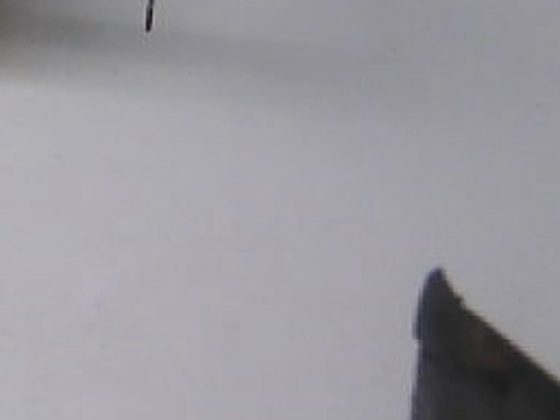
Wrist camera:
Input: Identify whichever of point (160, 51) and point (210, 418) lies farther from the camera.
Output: Point (160, 51).
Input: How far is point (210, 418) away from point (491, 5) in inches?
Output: 8.1 inches.
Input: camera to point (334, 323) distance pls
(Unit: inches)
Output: 14.3 inches.
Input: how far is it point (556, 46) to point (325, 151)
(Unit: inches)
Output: 4.3 inches.
